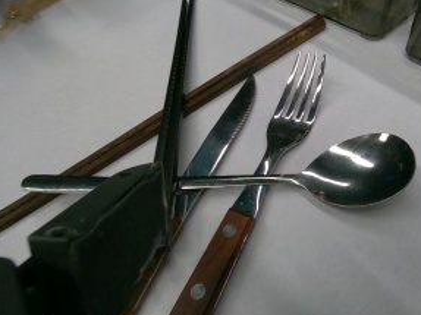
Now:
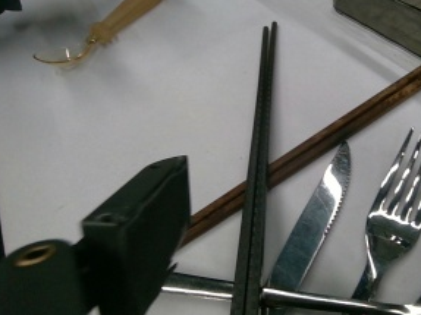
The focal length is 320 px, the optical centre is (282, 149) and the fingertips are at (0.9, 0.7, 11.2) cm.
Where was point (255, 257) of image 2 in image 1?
[169, 160]
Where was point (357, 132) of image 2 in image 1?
[262, 68]
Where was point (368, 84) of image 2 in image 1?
[272, 35]
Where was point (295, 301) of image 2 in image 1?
[206, 182]
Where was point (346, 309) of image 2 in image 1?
[248, 183]
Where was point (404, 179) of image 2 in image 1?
[298, 94]
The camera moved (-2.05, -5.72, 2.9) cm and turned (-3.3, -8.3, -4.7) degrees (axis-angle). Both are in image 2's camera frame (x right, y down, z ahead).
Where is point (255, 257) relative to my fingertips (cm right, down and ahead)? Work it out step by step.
Match in image 1: (169, 160)
Lens distortion: small
Corrected for the turn = (169, 160) rotated by (3.3, 8.3, 4.7) degrees = (219, 134)
Shift in y = 134 - 257 = -123 px
Pixels from centre = 134 - 149 = -15 px
Depth = (focal length · move down - pixels from centre · move ahead) / shift = (320 · (-5.72) - (-15) · 2.9) / (-123) = (-1830.4 - (-43.5)) / (-123) = -1786.9 / (-123) = 14.5 cm
Right of the camera = (x - centre x) · depth / focal length = (255 - 282) · 14.5 / 320 = -1.2 cm
Down from the camera = (y - centre y) · depth / focal length = (257 - 149) · 14.5 / 320 = 4.9 cm
Offset = (right, down, depth) - fingertips = (-1.2, 4.9, 14.5) - (0.9, 0.7, 11.2) = (-2.1, 4.2, 3.3) cm
Between the fingers? no
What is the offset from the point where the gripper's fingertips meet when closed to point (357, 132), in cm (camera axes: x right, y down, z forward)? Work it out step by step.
Match in image 1: (262, 68)
Lens distortion: small
Corrected for the turn = (262, 68) rotated by (3.3, 8.3, 4.7) degrees = (316, 48)
Shift in y = 48 - 132 = -84 px
Pixels from centre = 48 - 149 = -101 px
Depth = (focal length · move down - pixels from centre · move ahead) / shift = (320 · (-5.72) - (-101) · 2.9) / (-84) = (-1830.4 - (-292.9)) / (-84) = -1537.5 / (-84) = 18.3 cm
Right of the camera = (x - centre x) · depth / focal length = (357 - 282) · 18.3 / 320 = 4.3 cm
Down from the camera = (y - centre y) · depth / focal length = (132 - 149) · 18.3 / 320 = -1.0 cm
Offset = (right, down, depth) - fingertips = (4.3, -1.0, 18.3) - (0.9, 0.7, 11.2) = (3.4, -1.7, 7.1) cm
Between the fingers? no
